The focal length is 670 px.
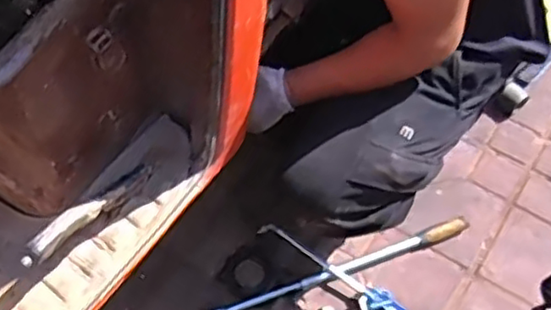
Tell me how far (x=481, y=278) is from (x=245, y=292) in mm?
478

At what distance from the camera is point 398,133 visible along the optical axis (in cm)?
106.5

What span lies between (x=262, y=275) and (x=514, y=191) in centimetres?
58.3

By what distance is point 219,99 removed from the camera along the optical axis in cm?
84.3

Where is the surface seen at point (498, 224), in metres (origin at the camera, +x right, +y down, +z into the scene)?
(0.471, 0.149, 1.440)

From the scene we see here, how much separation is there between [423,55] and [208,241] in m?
0.57

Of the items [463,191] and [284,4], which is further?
[463,191]

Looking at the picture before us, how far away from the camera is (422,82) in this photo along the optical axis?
107.3 centimetres

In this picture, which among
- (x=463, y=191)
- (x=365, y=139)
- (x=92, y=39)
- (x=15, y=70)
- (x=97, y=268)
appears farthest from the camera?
(x=463, y=191)

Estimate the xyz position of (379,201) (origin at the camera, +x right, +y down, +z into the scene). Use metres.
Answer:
(0.165, 0.074, 1.074)

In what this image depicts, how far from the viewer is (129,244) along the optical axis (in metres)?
0.92

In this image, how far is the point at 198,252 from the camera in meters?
1.34

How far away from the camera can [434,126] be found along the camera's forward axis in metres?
1.09

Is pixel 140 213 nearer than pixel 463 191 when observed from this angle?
Yes

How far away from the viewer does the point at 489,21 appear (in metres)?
1.05

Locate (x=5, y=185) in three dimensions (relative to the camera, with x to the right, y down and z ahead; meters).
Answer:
(-0.356, 0.039, 0.861)

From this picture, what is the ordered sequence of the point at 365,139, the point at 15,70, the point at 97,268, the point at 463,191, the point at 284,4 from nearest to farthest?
the point at 15,70
the point at 97,268
the point at 365,139
the point at 284,4
the point at 463,191

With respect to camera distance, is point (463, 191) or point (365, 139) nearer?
point (365, 139)

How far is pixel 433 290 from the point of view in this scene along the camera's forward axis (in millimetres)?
1348

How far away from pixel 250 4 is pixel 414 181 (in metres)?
0.47

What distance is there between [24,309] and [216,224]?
52.2 cm

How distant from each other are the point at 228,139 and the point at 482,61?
16.98 inches

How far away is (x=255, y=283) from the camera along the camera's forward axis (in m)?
1.36
